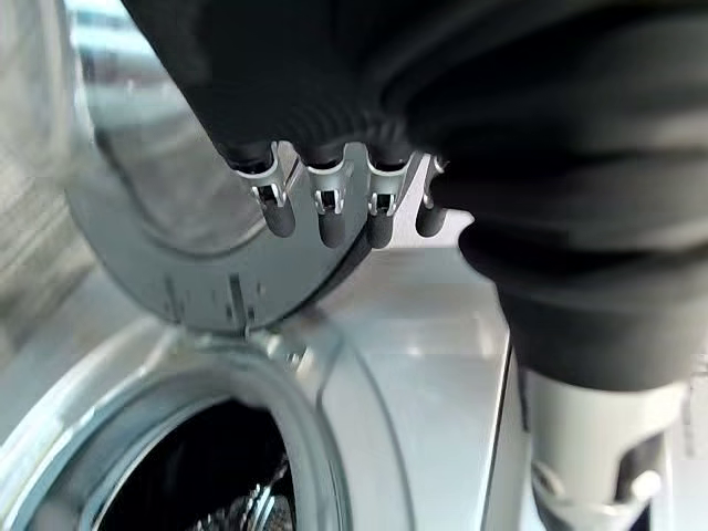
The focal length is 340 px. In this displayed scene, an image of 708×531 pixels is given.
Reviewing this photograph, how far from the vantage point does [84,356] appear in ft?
1.26

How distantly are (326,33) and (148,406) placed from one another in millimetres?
403

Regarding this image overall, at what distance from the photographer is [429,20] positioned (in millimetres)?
48

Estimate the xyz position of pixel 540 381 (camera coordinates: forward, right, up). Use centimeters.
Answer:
(7.0, 3.6, -1.9)

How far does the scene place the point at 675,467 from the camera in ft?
0.54

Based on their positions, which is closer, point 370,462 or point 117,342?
point 370,462

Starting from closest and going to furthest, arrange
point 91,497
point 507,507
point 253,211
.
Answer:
1. point 507,507
2. point 253,211
3. point 91,497

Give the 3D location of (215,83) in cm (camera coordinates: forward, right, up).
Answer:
(6.7, -2.8, 3.9)

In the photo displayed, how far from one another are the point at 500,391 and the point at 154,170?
298 mm

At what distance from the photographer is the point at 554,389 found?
6.8 cm

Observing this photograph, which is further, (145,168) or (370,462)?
(145,168)

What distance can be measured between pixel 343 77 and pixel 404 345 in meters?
0.21

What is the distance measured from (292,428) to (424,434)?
0.10m

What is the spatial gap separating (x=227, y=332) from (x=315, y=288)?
0.375ft

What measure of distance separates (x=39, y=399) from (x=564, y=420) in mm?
495

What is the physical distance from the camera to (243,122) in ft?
0.25

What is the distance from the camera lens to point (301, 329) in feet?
0.98

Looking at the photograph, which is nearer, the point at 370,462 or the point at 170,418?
the point at 370,462

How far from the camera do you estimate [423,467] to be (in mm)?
201

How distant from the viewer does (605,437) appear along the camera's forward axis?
0.07 metres

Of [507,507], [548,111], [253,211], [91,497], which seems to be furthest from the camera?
[91,497]

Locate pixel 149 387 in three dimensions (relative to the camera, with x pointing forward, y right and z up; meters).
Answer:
(0.348, -0.210, -0.101)

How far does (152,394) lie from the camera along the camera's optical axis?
351 millimetres
